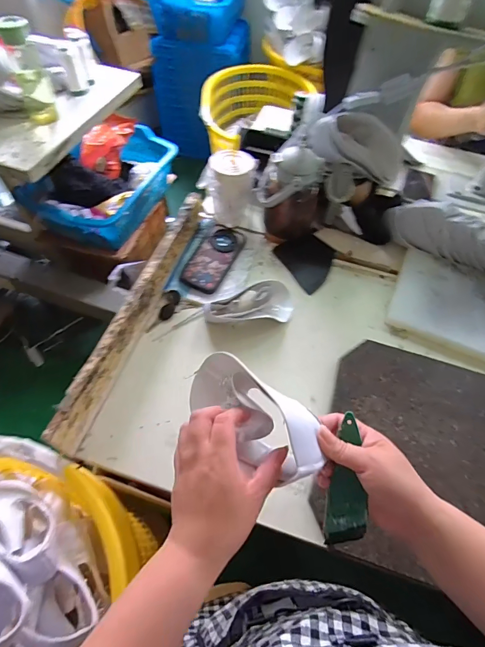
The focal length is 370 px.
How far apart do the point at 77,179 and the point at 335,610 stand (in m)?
1.379

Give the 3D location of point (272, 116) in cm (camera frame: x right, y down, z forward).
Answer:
(8.1, -56.5, 100.4)

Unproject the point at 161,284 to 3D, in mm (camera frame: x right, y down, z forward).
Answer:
(-156, -75, 701)

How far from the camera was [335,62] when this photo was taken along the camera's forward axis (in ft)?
2.379

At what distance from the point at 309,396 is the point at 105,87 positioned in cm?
107.4

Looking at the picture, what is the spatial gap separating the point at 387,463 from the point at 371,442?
0.025 metres

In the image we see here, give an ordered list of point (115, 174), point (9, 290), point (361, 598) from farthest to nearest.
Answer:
point (9, 290)
point (115, 174)
point (361, 598)

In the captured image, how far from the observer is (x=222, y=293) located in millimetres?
715

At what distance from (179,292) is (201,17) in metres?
1.456

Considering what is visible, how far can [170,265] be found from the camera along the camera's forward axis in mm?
708

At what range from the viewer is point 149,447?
0.579 meters

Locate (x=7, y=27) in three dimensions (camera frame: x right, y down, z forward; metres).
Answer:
(-0.516, -0.649, 0.807)

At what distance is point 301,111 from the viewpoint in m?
0.930

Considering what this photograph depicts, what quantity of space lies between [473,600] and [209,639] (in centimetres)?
25.8

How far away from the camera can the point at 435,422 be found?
1.936 feet

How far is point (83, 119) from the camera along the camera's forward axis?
1014 millimetres

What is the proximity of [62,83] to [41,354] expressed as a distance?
0.980 metres

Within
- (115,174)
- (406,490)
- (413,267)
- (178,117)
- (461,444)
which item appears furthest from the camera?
(178,117)

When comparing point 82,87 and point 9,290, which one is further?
point 9,290

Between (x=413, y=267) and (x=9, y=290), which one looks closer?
(x=413, y=267)

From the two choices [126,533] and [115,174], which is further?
[115,174]

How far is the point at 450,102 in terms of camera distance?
101.0 centimetres

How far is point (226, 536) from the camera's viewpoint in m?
0.304
